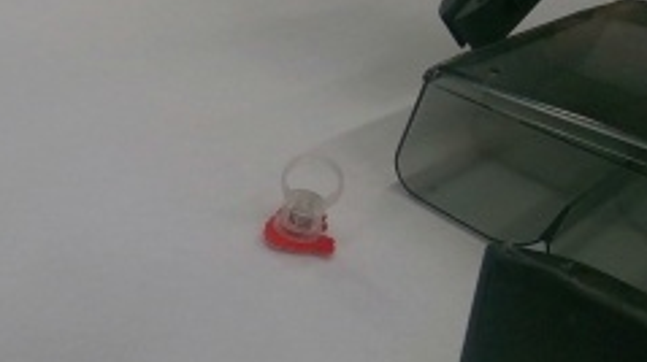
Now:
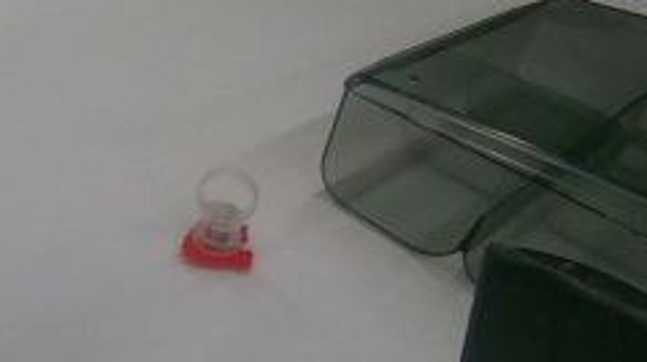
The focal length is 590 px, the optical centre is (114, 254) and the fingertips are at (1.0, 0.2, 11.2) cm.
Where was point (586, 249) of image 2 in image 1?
out of view
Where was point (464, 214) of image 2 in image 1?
[544, 206]
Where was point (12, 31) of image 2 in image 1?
[79, 32]
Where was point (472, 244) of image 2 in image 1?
[556, 234]
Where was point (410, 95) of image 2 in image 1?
[492, 86]
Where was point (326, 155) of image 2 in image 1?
[400, 149]
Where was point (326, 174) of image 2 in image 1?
[399, 167]
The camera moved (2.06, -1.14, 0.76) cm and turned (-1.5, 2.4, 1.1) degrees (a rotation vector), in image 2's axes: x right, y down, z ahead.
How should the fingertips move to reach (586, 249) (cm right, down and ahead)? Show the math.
In image 1: out of view, so can't triangulate
Estimated depth ≈ 16.4 cm
Right of the camera ≈ 13.3 cm
Down from the camera ≈ -0.1 cm
From the fingertips = (right, down, depth) - fingertips = (13.3, -0.1, 16.4) - (1.0, 0.2, 11.2) = (12.3, -0.3, 5.2) cm
Between the fingers? no
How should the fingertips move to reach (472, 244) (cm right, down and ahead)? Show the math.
In image 1: (556, 234)
Lens distortion: small
With the camera's turn undone = (556, 234) rotated by (1.5, -2.4, -1.1) degrees = (519, 211)
Disparity in x = 519 - 472 = 47 px
Pixels from centre = 519 - 114 = 405 px
Depth = (focal length × move right - pixels from centre × move ahead) / disparity = (590 × 2.06 - 405 × 0.76) / 47 = (1215.4 - 307.8) / 47 = 907.6 / 47 = 19.3 cm
Right of the camera = (x - centre x) × depth / focal length = (472 - 114) × 19.3 / 590 = 11.7 cm
Down from the camera = (y - centre y) × depth / focal length = (244 - 254) × 19.3 / 590 = -0.3 cm
From the fingertips = (right, down, depth) - fingertips = (11.7, -0.3, 19.3) - (1.0, 0.2, 11.2) = (10.7, -0.5, 8.1) cm
Between the fingers? no
